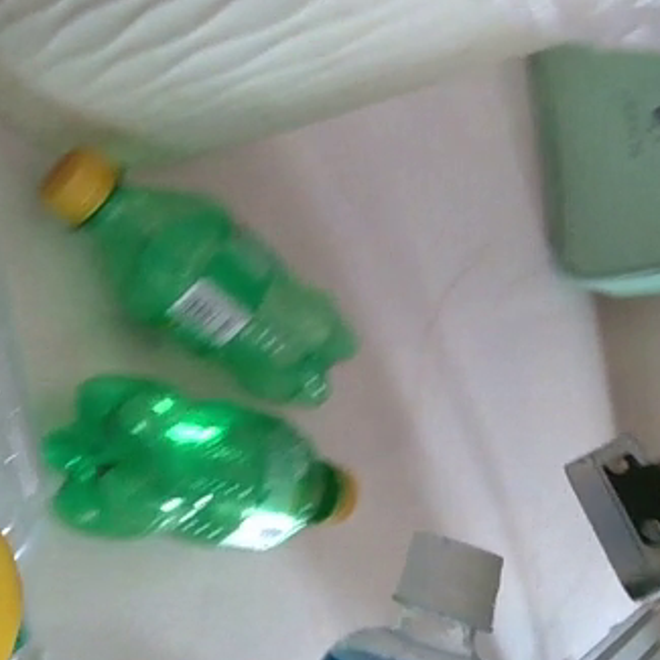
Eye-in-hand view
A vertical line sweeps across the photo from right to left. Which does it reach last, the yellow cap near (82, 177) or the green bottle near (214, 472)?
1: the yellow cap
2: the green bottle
1: the yellow cap
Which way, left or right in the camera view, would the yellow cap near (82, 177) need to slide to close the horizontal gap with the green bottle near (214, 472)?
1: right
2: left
1: right
